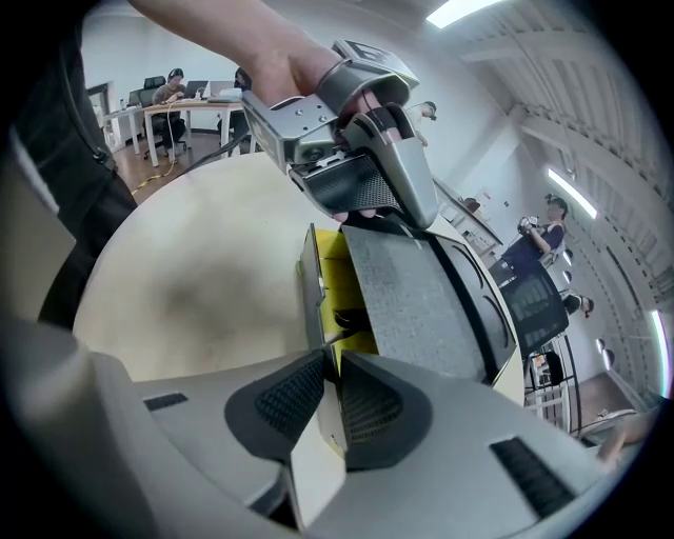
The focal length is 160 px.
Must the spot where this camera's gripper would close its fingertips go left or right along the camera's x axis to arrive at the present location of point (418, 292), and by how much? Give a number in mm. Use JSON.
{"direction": "right", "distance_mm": 85}

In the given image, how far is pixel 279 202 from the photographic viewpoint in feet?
0.79

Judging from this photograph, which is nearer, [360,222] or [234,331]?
[234,331]

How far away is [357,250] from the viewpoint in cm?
14.5

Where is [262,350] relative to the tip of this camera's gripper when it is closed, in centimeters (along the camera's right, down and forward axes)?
(-5.5, 1.8, 1.4)

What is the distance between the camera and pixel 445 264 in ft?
0.59

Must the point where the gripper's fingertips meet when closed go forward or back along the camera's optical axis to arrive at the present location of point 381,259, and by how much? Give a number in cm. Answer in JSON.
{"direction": "forward", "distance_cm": 4.1}

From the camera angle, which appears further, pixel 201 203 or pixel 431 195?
pixel 201 203

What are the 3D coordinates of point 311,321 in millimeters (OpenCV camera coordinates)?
(-21, 47, 133)

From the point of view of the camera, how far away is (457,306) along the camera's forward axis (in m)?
0.15

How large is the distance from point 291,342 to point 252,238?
0.13 meters

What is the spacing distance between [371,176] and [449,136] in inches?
132.61

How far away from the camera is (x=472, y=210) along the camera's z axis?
1291 millimetres

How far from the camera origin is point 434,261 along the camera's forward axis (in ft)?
0.60

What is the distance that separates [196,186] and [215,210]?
81mm

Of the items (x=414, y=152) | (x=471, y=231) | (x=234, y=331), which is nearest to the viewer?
(x=414, y=152)

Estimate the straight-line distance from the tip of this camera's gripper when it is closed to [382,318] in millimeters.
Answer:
44

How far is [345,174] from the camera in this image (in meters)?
0.14

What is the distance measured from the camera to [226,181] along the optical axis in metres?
0.23

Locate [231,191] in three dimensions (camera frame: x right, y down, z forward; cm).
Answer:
(-17.0, -12.5, 21.8)

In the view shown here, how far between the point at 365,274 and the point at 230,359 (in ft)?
0.44

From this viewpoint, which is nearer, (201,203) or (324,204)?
(324,204)

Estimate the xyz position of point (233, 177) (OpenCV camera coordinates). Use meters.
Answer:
(-0.188, -0.166, 0.240)

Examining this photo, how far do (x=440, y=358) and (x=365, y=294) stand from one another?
0.269ft

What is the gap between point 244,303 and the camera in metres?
0.14

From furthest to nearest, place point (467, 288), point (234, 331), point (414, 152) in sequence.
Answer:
point (467, 288)
point (234, 331)
point (414, 152)

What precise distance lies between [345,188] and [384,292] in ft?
0.34
